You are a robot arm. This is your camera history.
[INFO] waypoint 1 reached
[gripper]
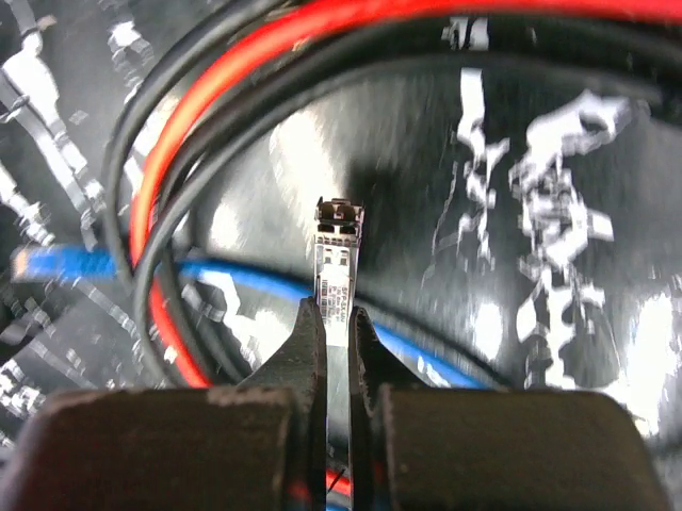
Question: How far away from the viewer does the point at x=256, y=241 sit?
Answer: approximately 0.159m

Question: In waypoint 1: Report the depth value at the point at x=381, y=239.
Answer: approximately 0.145m

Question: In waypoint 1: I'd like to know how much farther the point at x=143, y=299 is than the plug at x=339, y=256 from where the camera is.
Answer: approximately 0.037m

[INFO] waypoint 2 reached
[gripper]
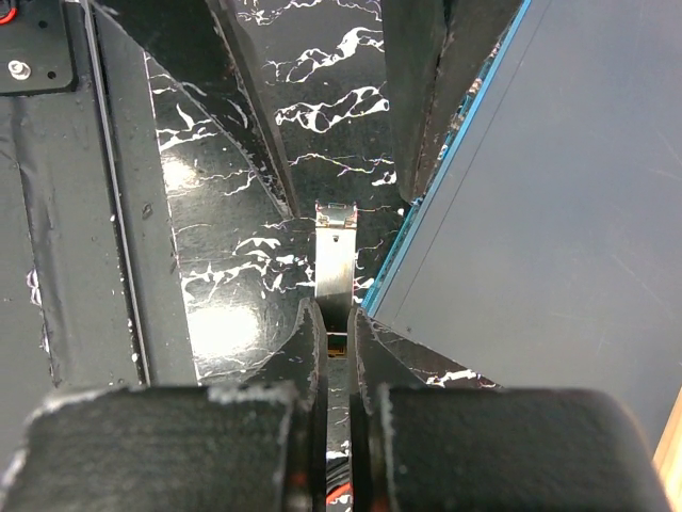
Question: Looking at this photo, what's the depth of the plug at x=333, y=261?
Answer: approximately 0.139m

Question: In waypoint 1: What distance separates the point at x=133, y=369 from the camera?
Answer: approximately 0.236m

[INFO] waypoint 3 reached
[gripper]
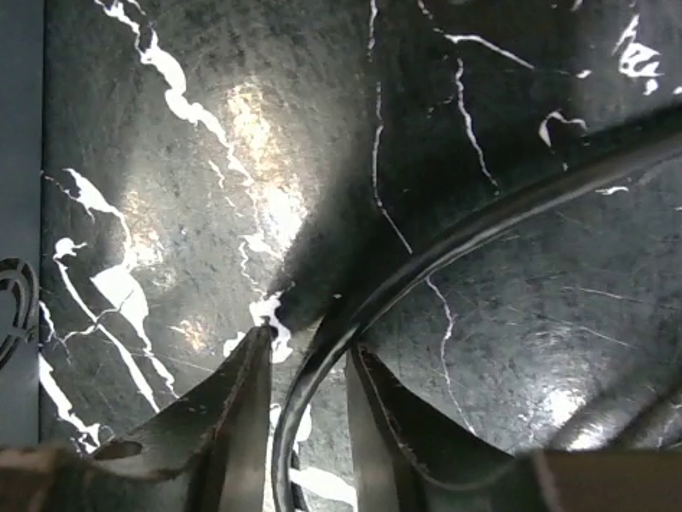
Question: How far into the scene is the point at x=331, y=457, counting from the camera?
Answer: approximately 0.171m

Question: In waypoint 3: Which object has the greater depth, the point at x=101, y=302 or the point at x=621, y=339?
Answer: the point at x=101, y=302

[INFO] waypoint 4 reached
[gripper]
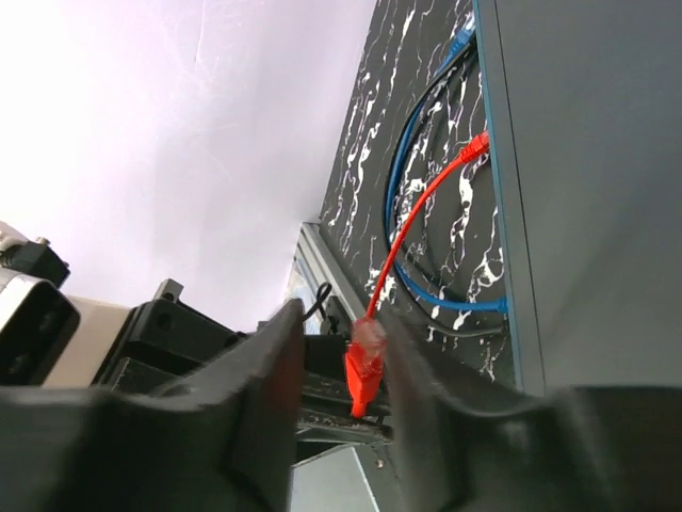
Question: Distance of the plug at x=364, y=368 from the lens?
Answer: approximately 0.147m

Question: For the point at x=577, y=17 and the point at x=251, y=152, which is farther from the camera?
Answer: the point at x=251, y=152

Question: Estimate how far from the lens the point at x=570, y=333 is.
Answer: approximately 0.213m

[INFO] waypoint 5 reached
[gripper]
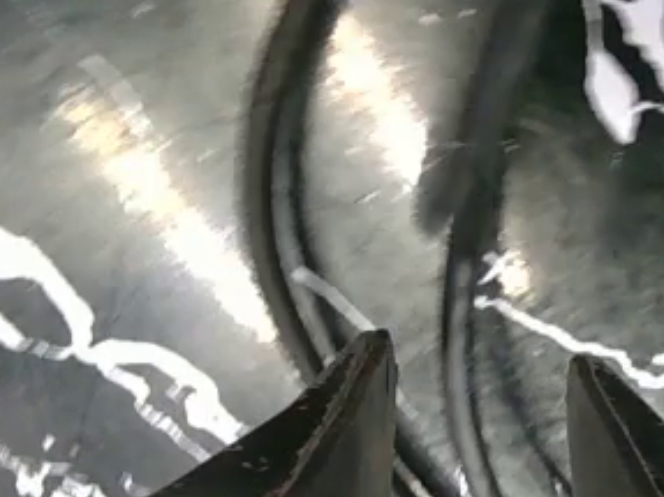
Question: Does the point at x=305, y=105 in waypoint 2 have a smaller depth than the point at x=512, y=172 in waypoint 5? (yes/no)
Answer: no

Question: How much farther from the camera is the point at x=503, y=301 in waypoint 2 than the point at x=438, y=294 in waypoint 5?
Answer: 0.174m

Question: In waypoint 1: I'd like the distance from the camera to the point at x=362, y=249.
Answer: approximately 0.149m

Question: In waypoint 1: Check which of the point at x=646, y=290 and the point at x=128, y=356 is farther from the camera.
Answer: the point at x=128, y=356

